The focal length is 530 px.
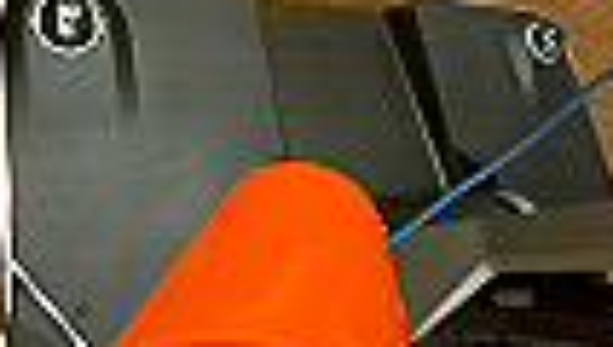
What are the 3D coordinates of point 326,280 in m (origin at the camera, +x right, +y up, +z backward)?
(0.004, -0.022, -0.109)

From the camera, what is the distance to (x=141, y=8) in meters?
0.472

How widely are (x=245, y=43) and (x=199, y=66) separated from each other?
0.053m

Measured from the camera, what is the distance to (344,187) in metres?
0.170

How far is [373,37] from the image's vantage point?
0.625 metres

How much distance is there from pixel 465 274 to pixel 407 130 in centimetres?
28.8

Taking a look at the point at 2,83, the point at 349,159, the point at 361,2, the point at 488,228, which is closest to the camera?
the point at 488,228

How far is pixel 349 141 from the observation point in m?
0.555

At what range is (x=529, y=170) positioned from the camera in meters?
0.592

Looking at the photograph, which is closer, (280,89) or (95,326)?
(95,326)

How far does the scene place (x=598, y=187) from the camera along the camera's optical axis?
63.4 cm

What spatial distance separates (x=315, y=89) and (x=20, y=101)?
0.282 m

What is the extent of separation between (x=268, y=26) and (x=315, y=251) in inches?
19.36

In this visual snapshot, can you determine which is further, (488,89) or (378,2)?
(378,2)

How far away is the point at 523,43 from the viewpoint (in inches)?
25.58

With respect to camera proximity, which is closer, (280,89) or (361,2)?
(280,89)

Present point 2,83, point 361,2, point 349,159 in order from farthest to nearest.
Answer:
point 361,2, point 349,159, point 2,83

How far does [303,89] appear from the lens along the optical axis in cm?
55.9

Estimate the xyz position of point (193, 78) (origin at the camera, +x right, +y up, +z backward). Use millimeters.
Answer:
(-101, 85, -470)

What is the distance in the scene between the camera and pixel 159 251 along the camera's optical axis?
0.414 m

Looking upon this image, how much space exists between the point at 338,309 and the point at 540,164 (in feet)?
1.867

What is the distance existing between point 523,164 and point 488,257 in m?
0.310

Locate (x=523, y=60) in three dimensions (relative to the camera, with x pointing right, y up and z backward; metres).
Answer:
(0.265, 0.138, -0.642)
